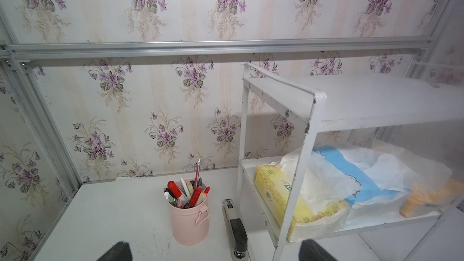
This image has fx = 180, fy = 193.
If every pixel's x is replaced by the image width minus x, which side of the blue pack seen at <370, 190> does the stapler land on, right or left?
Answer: Right
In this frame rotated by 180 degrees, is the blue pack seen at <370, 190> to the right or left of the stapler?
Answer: Left
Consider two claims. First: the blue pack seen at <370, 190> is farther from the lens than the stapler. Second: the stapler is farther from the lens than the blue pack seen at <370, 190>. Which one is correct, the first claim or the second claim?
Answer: The second claim
